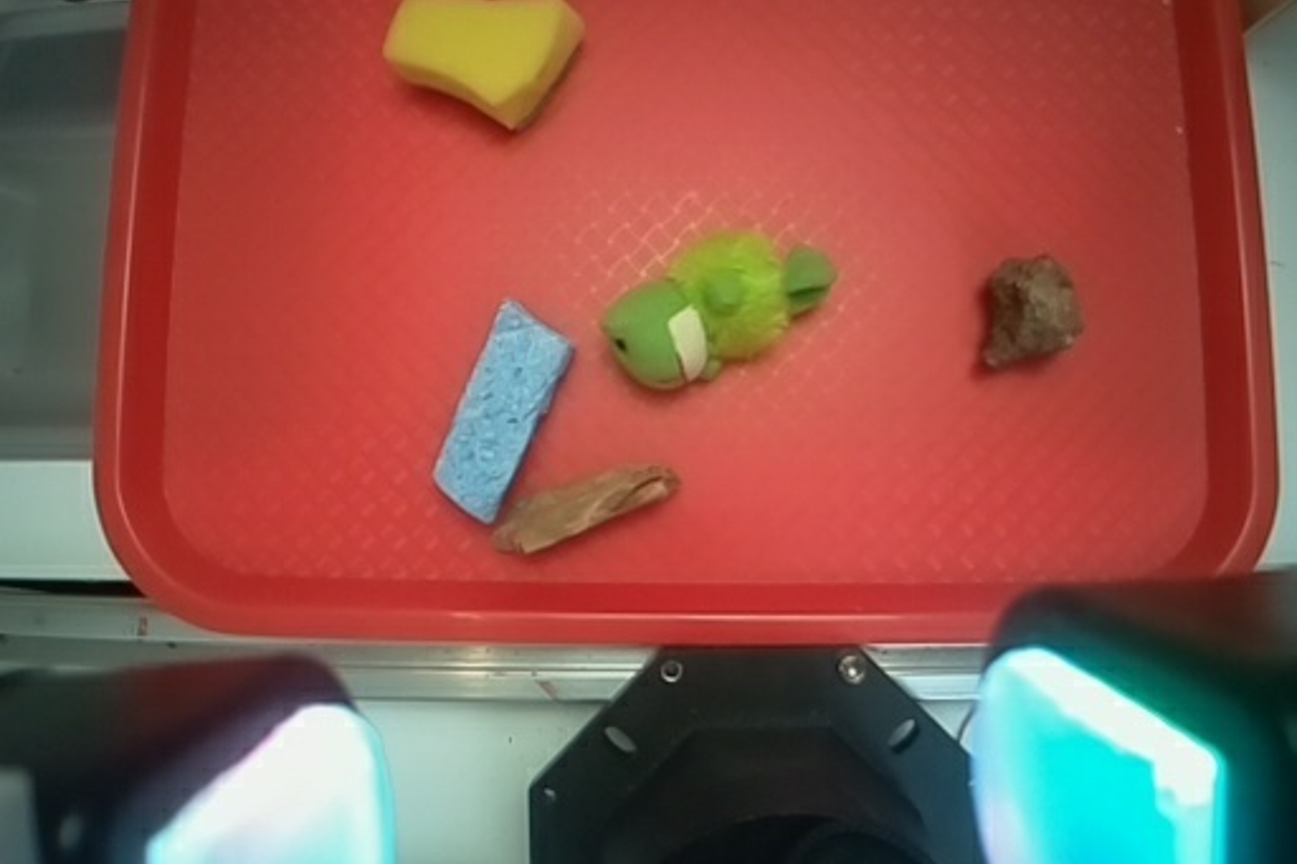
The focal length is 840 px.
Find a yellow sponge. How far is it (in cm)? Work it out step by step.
Location: (482, 54)
Edge pixels: (401, 0), (561, 76)
Size in pixels = sqrt((561 - 401)^2 + (76 - 0)^2) = 177 px
Actual size: about 5.8 cm
Distance = focal length * actual size / size in pixels = 840 * 5.8 / 177 = 27.5 cm
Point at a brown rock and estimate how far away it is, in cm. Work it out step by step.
Location: (1029, 312)
Edge pixels: (1019, 260), (1034, 363)
Size in pixels = sqrt((1034 - 1019)^2 + (363 - 260)^2) = 104 px
Actual size: about 3.5 cm
Distance = focal length * actual size / size in pixels = 840 * 3.5 / 104 = 28.3 cm
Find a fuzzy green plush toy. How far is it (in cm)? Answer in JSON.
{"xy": [708, 312], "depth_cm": 25.7}
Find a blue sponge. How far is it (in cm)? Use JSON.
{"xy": [505, 409], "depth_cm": 26.7}
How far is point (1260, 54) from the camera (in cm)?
30.4
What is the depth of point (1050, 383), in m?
0.286
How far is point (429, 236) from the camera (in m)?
0.289
